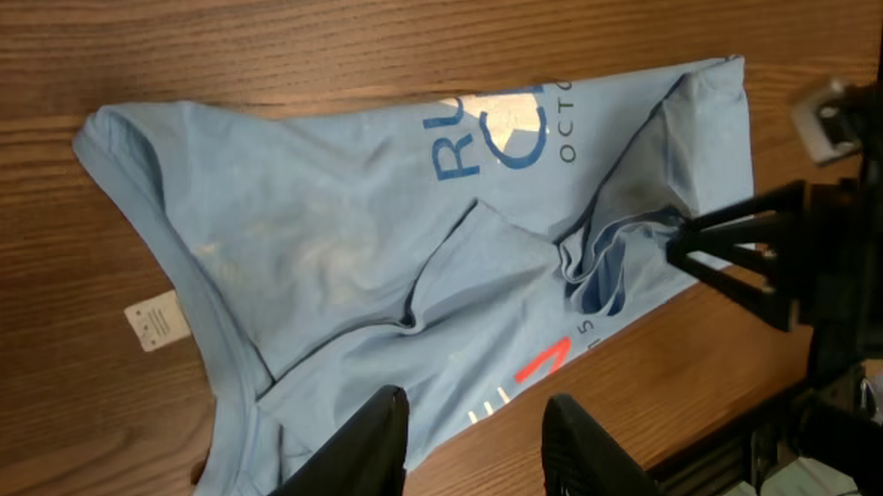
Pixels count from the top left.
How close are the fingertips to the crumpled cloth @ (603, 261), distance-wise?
11.5 inches
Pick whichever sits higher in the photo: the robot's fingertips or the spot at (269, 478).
the robot's fingertips
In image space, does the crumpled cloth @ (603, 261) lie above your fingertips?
yes
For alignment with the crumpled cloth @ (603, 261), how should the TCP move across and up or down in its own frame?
3.8 inches to the right, 4.2 inches down
